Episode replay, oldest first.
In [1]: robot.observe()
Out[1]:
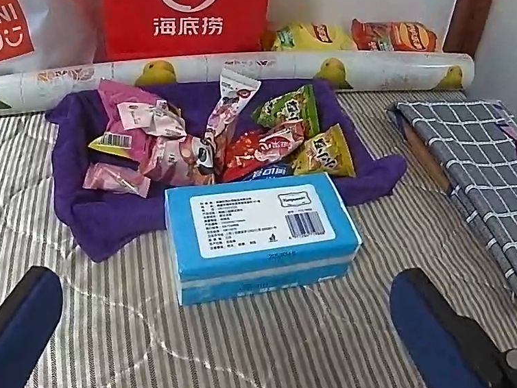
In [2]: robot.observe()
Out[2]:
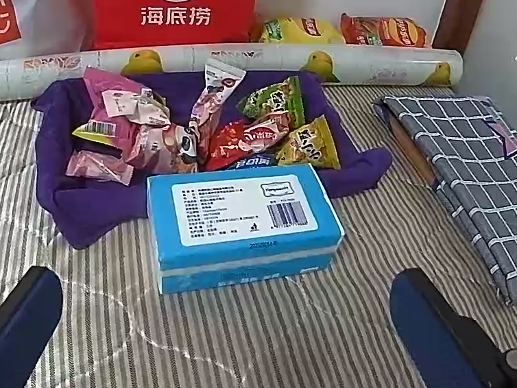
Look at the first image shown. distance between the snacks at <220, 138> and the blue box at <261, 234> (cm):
13.8
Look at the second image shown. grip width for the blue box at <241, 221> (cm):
9.8
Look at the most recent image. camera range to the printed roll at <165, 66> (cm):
53.3
